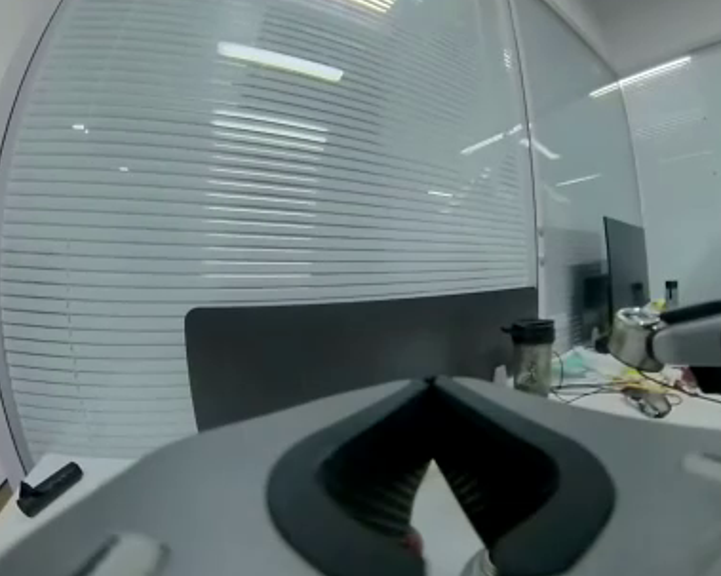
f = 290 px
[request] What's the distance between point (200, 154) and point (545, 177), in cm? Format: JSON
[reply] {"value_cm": 90.7}
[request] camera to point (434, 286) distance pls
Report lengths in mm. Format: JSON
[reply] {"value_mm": 584}
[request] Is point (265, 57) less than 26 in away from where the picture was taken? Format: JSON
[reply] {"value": true}
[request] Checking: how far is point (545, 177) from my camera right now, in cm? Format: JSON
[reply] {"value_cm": 73.0}
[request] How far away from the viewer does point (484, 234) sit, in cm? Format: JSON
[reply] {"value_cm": 63.4}
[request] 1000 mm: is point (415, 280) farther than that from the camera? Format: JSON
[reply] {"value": false}
